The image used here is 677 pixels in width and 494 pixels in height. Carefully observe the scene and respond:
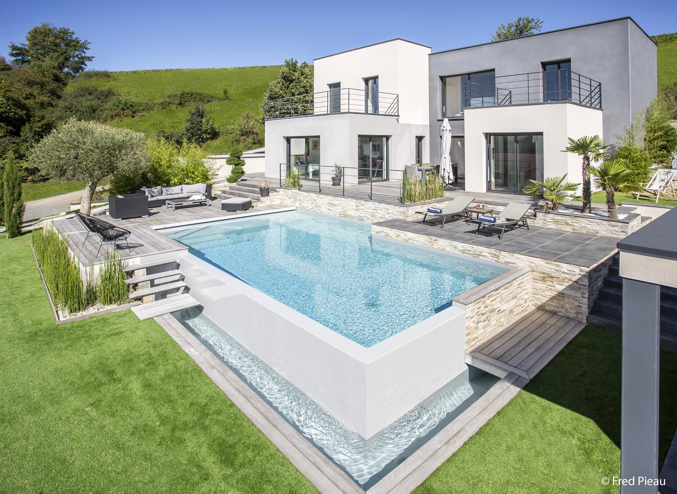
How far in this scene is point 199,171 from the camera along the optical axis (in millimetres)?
17453

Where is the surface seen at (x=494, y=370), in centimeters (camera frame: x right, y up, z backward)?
(206, -163, -545)

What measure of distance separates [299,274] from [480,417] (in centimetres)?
501

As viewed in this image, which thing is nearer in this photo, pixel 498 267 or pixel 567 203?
pixel 498 267

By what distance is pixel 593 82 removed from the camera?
14.3 metres

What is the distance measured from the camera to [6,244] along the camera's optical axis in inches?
497

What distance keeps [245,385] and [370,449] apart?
5.51 ft

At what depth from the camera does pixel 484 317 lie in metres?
6.17

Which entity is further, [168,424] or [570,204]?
[570,204]

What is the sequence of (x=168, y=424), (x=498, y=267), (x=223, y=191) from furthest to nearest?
(x=223, y=191)
(x=498, y=267)
(x=168, y=424)

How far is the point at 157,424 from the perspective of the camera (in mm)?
4332

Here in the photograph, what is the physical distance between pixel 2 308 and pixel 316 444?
258 inches

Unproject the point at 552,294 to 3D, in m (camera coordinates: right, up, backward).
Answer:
(3.70, -0.83, -7.14)

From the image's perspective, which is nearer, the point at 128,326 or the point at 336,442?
the point at 336,442

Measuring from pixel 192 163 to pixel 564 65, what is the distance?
14839 mm

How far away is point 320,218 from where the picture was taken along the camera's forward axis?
576 inches

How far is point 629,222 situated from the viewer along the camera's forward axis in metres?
9.10

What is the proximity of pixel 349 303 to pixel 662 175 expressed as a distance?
11693 mm

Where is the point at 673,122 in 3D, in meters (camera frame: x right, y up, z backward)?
(17.96, 6.66, -22.11)

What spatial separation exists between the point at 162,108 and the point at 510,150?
108ft

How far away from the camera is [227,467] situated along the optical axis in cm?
377

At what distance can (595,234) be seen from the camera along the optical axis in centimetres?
948

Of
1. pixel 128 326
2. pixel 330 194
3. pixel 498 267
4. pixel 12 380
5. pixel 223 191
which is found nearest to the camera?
pixel 12 380
